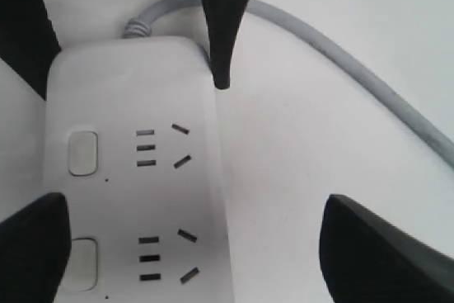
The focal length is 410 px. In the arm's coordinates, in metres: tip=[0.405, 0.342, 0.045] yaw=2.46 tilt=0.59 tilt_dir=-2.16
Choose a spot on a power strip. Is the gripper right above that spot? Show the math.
Power strip: at (141, 197)
Going straight down, the gripper lands at: (196, 240)
Error right in the image ≈ -0.021 m
Error up in the image ≈ 0.014 m
Image right, in the arm's axes = (cos(yaw), sin(yaw)) = (cos(2.46), sin(2.46)) = (-0.777, 0.630)
Image up, in the arm's axes = (-sin(yaw), cos(yaw)) = (-0.630, -0.777)
Move = error right × image right + error up × image up = -0.021 × (-0.777, 0.630) + 0.014 × (-0.630, -0.777) = (0.007, -0.024) m
Target = tip + move = (0.405, 0.342) + (0.007, -0.024) = (0.412, 0.318) m
Length of the move = √(0.007² + (-0.024)²) = 0.025 m
Lined up (within 0.02 m)? 0.025 ≥ 0.02, so no
